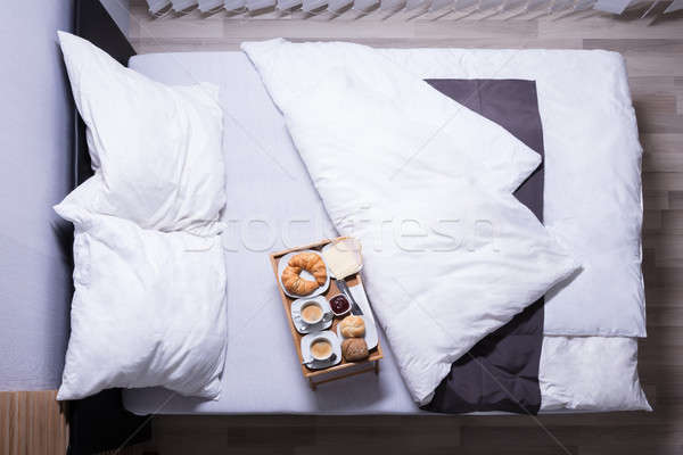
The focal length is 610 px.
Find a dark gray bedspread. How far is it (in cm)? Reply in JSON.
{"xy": [521, 334], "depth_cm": 222.4}
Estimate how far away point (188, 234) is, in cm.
226.9
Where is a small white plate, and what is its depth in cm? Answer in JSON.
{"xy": [365, 317], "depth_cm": 219.7}
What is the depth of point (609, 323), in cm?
222.9
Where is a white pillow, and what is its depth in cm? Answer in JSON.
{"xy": [147, 143], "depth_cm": 214.2}
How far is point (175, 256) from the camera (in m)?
2.167
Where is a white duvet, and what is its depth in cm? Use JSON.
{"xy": [468, 204], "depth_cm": 222.4}
